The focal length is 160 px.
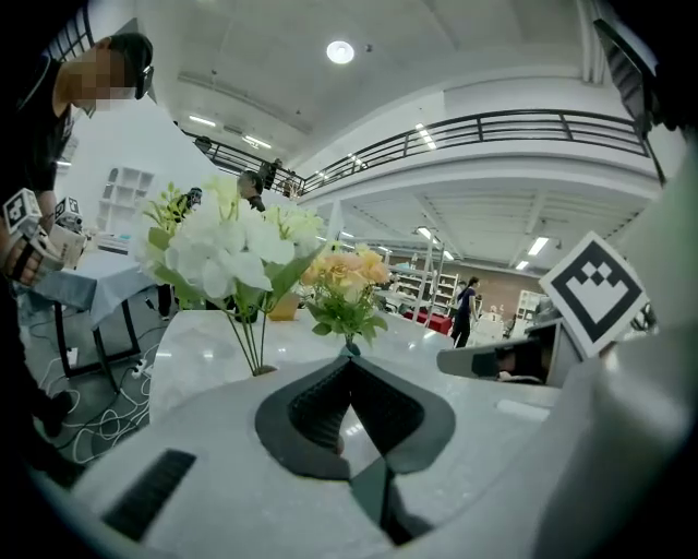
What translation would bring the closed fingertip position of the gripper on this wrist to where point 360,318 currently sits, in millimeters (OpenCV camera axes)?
(10, 14, 143)

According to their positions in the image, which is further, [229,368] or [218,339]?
[218,339]

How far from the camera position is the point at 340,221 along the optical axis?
11.519 ft

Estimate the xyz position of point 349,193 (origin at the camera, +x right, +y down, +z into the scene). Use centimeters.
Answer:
(1.4, -166.8, 316.8)

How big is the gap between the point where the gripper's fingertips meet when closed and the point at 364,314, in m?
0.15

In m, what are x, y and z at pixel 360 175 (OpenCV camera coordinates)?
(0.223, -1.931, 2.891)

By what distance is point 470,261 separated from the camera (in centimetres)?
561.8

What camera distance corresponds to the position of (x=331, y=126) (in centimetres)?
391.6

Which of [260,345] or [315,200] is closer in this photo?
[260,345]

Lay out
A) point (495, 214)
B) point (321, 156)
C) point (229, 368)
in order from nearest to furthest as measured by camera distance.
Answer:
1. point (229, 368)
2. point (495, 214)
3. point (321, 156)

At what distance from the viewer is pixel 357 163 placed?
3.58 meters

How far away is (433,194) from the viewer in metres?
2.71

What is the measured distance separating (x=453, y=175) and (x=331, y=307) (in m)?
2.43

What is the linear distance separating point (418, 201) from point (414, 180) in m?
0.65

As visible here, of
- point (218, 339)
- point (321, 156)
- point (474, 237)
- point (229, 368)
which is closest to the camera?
point (229, 368)

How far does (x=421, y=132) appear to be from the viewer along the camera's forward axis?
234.3 centimetres

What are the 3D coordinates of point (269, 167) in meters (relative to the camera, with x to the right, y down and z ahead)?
(-2.425, -3.313, 4.257)

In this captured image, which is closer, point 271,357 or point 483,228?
point 271,357

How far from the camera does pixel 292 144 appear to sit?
15.194 ft

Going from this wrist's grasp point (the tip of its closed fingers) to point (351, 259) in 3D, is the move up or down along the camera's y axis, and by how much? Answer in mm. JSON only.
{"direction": "up", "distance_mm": 77}

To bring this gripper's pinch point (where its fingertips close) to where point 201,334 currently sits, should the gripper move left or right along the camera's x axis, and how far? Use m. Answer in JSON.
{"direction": "left", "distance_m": 0.418}

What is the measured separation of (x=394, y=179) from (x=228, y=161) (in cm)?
453.0

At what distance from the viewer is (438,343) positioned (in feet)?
2.40

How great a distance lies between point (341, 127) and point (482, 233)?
15.752 ft

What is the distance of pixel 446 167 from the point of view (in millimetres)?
1785

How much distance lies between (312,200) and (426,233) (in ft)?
10.29

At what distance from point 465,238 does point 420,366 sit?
16.664 ft
